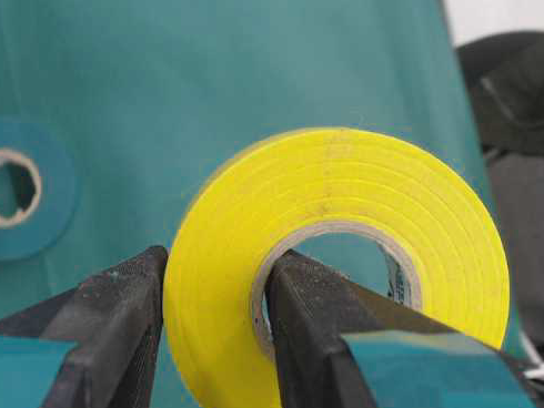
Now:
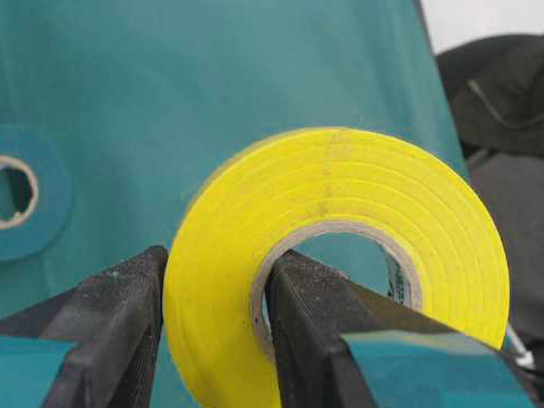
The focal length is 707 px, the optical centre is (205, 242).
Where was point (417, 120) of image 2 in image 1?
[436, 120]
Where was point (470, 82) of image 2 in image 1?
[483, 80]
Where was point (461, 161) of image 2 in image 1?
[476, 161]
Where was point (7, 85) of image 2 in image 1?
[10, 77]
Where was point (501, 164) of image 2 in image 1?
[513, 164]
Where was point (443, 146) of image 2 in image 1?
[461, 146]
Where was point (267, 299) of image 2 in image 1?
moved
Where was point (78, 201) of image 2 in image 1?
[82, 198]
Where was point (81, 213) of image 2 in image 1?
[85, 211]
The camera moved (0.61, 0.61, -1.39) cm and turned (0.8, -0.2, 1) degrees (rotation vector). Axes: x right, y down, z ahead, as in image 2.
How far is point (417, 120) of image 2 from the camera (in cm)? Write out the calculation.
In image 1: (436, 120)
Lens distortion: small
Without the rotation = (436, 120) rotated by (-0.8, 0.2, -1) degrees = (436, 126)
Shift in x = 436 - 417 = 19 px
Pixels from centre = 436 - 205 = 231 px
Depth = (focal length × move right - pixels from centre × move ahead) / shift = (707 × 0.61 - 231 × (-1.39)) / 19 = (431.27 - (-321.09)) / 19 = 752.36 / 19 = 39.6 cm
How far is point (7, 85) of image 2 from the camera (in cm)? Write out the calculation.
In image 1: (10, 77)
Lens distortion: small
Without the rotation = (10, 77) rotated by (-0.8, 0.2, -1) degrees = (11, 91)
Shift in y = 91 - 85 = 6 px, too small to triangulate
Estimated depth ≈ 39.3 cm
